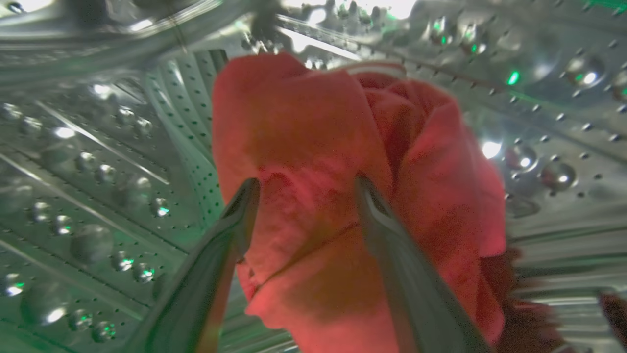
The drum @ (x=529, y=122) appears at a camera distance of 22.0 centimetres.
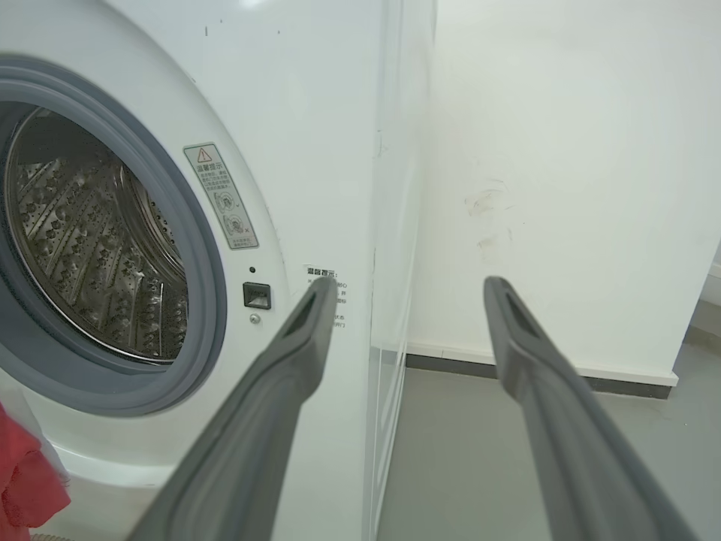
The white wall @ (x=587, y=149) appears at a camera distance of 73.8 centimetres.
